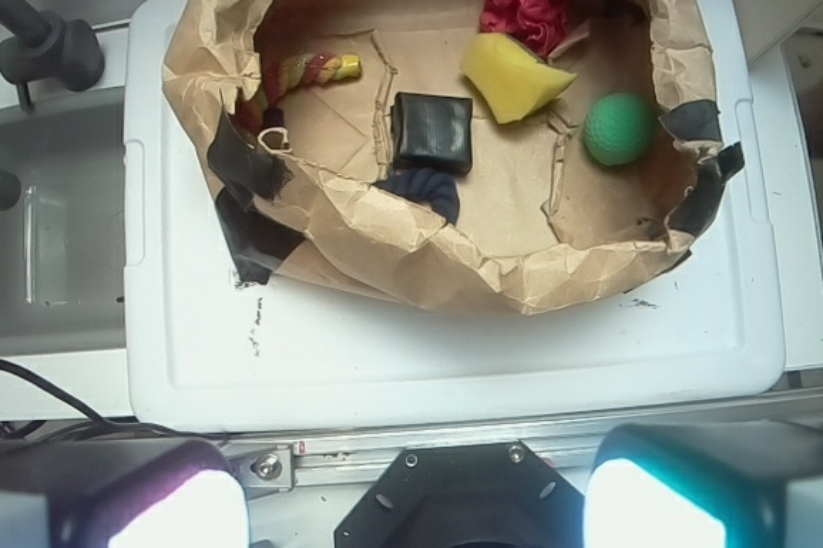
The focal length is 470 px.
<question>To grasp the green sponge at 620,128, what opening width is needed? Tell me briefly.</question>
<answer>In reality, the green sponge at 620,128 is 1.6 in wide.</answer>
